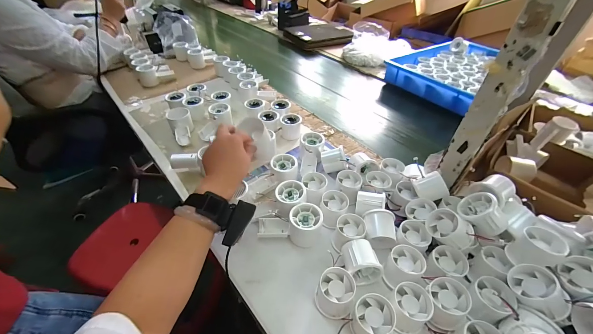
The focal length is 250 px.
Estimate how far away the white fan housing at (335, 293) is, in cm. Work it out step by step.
Endpoints: (335, 266), (335, 319)
Real size ≈ 7.9 cm
Size in the image = 319 - 266 = 53 px
Distance from the camera = focal length × real size / size in the image = 250 × 7.9 / 53 = 37.3 cm
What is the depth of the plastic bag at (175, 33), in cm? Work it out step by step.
Endpoints: (158, 14), (174, 55)
Real size ≈ 18.3 cm
Size in the image = √((174 - 158)² + (55 - 14)²) = 44 px
Distance from the camera = focal length × real size / size in the image = 250 × 18.3 / 44 = 104.0 cm
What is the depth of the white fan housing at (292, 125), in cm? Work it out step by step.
Endpoints: (291, 113), (291, 140)
Real size ≈ 7.5 cm
Size in the image = 140 - 113 = 27 px
Distance from the camera = focal length × real size / size in the image = 250 × 7.5 / 27 = 69.4 cm
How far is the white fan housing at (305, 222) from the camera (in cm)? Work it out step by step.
Endpoints: (305, 202), (305, 247)
Real size ≈ 8.0 cm
Size in the image = 247 - 202 = 45 px
Distance from the camera = focal length × real size / size in the image = 250 × 8.0 / 45 = 44.4 cm
